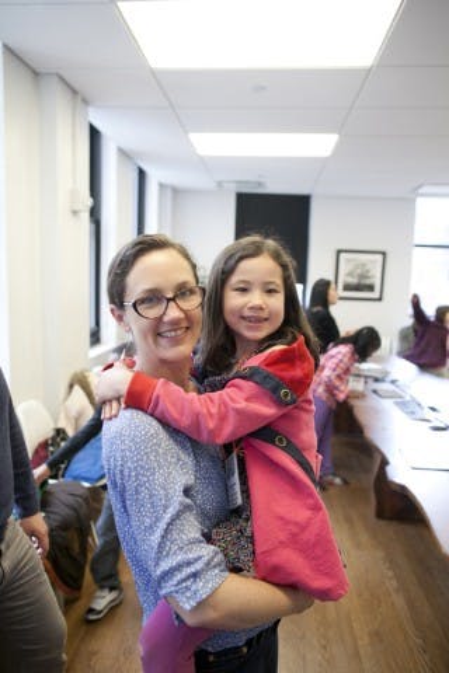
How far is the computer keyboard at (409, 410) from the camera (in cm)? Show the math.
Edge pixels: (400, 399), (427, 422)
Actual size ≈ 28.4 cm
Size in the image = √((427 - 400)² + (422 - 399)²) = 35 px
Focal length ≈ 450 px
Distance from the camera = focal length · actual size / size in the image = 450 · 28.4 / 35 = 365.1 cm
